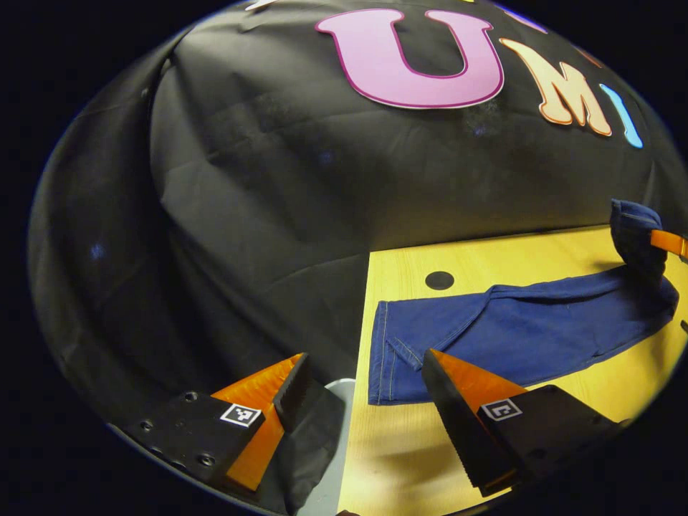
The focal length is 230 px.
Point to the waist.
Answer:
(633, 229)

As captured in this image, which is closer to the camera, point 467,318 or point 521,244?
point 467,318

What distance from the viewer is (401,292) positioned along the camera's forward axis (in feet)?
1.25

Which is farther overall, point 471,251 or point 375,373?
point 471,251

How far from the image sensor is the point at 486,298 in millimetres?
278

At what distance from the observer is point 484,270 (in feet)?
1.21

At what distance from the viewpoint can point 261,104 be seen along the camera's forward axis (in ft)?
0.95

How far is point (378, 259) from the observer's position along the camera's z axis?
0.48m

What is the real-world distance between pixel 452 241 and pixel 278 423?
481 mm

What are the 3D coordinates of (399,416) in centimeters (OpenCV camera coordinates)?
(5.9, 20.5, 19.7)

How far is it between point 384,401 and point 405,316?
0.489 ft

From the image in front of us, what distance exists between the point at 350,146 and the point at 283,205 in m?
0.17

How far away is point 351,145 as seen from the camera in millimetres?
345

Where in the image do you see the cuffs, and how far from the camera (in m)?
(393, 358), 0.262 m

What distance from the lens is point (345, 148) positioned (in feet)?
1.14

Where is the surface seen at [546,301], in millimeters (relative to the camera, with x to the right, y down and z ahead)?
(298, 73, 235)

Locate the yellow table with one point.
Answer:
[550,251]

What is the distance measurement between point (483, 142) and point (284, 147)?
0.35 metres

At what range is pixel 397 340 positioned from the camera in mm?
286

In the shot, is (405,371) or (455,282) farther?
(455,282)
